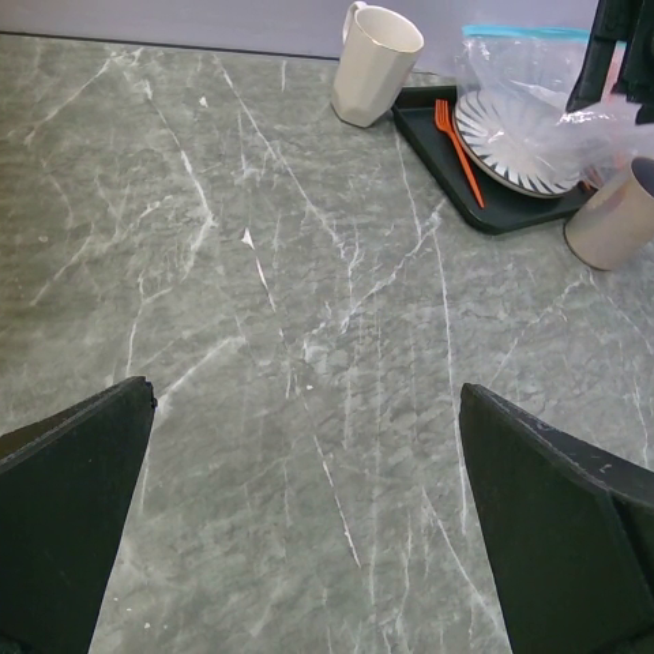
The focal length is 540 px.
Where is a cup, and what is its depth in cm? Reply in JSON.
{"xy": [384, 44], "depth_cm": 61.2}
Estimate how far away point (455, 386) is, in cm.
50.8
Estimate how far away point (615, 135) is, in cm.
83.2
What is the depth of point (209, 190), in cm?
53.4
